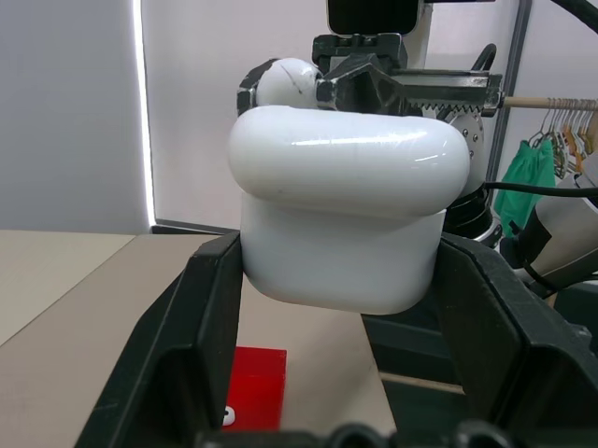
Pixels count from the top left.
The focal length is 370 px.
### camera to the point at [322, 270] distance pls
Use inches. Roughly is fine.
4

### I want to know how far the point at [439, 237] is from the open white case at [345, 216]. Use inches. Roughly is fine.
1

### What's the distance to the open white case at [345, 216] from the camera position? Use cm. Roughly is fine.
8

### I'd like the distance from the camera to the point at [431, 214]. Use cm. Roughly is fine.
8

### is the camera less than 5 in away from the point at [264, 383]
no

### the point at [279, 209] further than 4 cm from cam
yes

